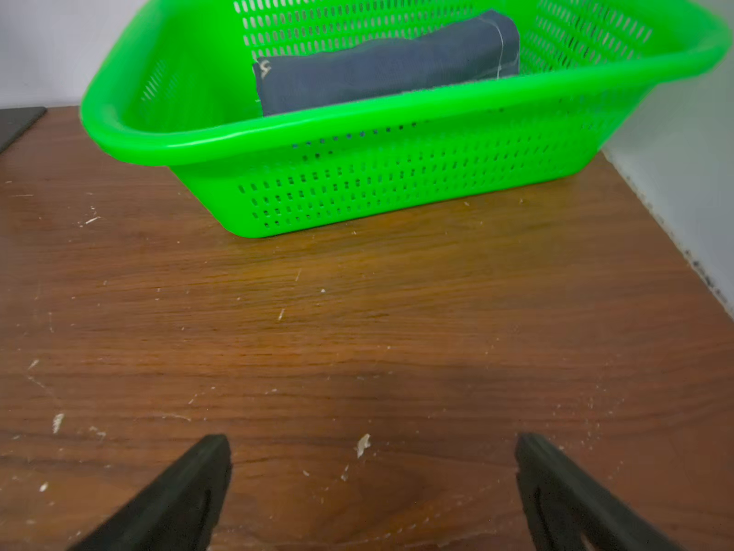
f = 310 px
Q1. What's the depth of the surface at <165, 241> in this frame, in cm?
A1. Somewhere near 23.5 cm.

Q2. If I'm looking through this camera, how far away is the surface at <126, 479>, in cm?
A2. I'd say 14.4 cm.

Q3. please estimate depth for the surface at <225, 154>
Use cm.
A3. I'd estimate 14.9 cm.

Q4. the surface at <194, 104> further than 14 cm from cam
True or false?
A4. true

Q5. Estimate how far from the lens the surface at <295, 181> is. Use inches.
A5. Roughly 7.4 in.

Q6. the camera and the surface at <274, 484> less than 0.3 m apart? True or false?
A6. true

